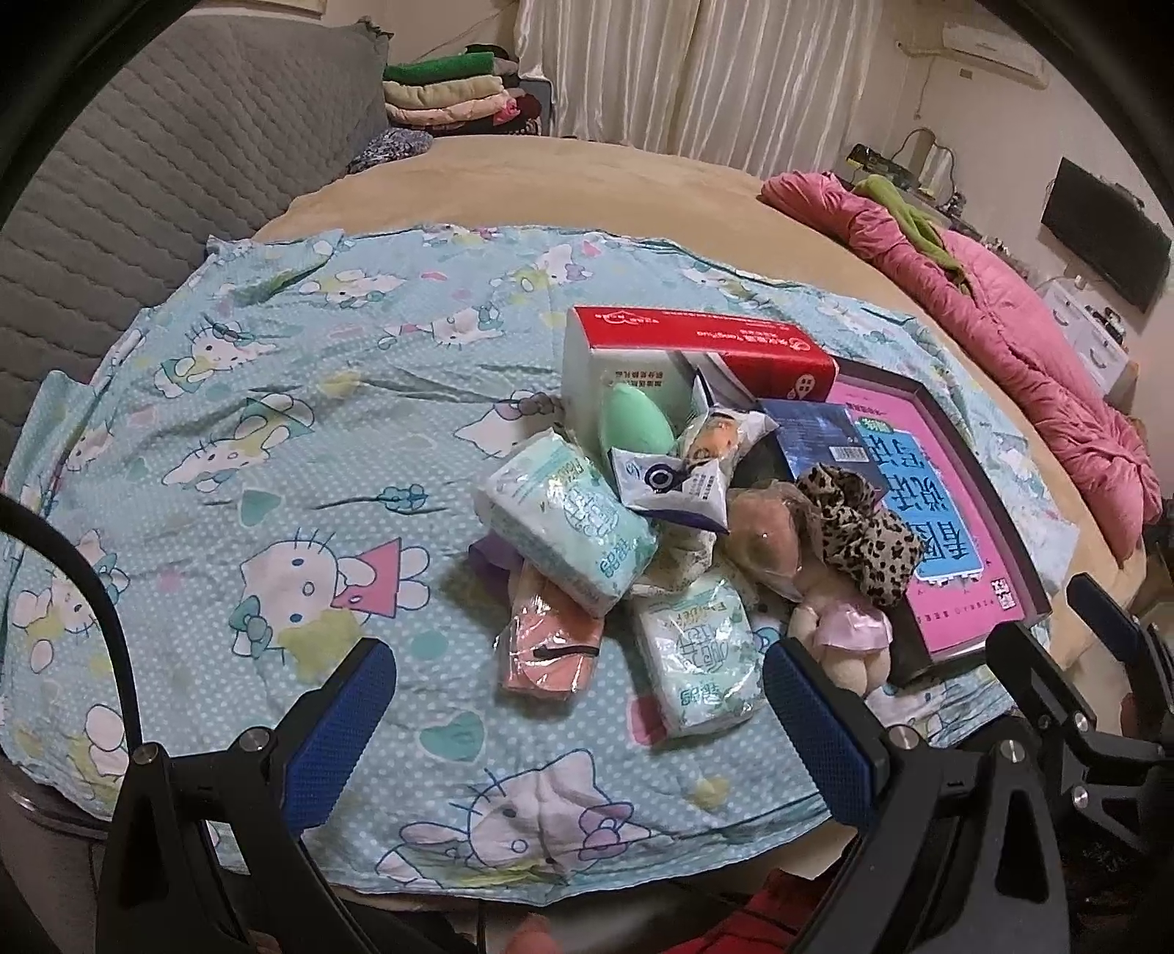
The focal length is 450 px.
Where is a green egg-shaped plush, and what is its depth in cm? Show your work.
Position in the image: (633, 425)
Edge pixels: (599, 418), (666, 419)
Apparent size = sqrt((666 - 599)^2 + (419 - 418)^2) = 67 px
True size ≈ 3.6 cm
Distance from the camera = focal length * true size / apparent size = 450 * 3.6 / 67 = 24.2 cm
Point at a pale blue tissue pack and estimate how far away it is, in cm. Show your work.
Position in the image: (548, 501)
Edge pixels: (505, 464), (636, 577)
Apparent size = sqrt((636 - 505)^2 + (577 - 464)^2) = 173 px
True size ≈ 7.2 cm
Distance from the camera = focal length * true size / apparent size = 450 * 7.2 / 173 = 18.7 cm
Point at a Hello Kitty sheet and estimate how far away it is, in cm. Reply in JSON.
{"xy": [266, 468], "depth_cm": 23.7}
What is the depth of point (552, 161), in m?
0.906
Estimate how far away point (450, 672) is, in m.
0.191
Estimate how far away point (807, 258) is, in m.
0.690
